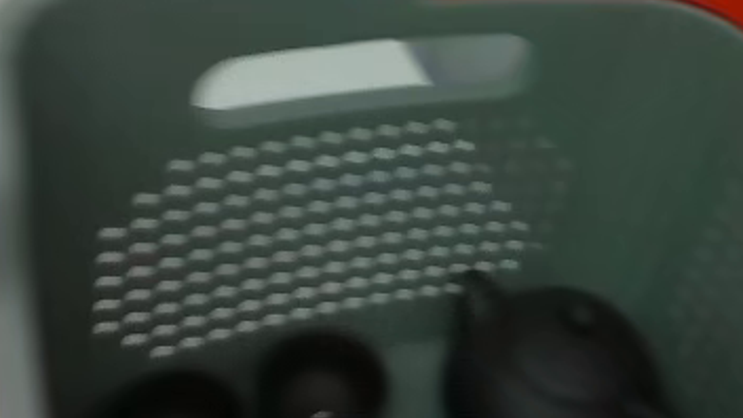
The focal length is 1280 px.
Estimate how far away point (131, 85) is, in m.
0.36
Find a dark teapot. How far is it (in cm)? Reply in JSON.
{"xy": [556, 406], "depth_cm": 44.0}
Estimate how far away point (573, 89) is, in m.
0.44
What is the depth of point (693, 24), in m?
0.43
